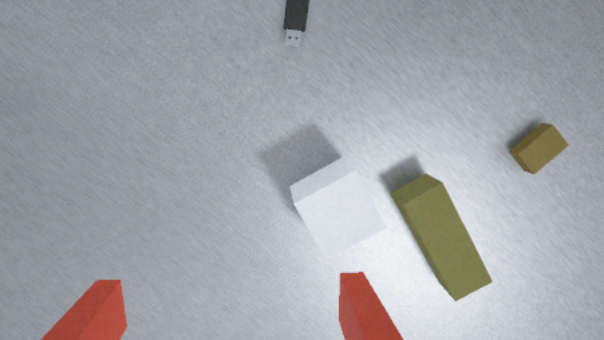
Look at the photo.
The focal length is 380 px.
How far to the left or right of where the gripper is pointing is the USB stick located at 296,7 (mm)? For the USB stick located at 296,7: 38mm right.
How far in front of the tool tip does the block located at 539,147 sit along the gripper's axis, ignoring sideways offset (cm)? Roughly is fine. The block located at 539,147: 19cm.
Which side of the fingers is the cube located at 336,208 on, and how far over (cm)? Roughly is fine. Roughly 7cm right for the cube located at 336,208.
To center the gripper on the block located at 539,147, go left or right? Should be right.
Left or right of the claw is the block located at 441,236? I'd say right.
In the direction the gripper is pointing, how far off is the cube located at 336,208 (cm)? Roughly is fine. 15cm from the fingertips.
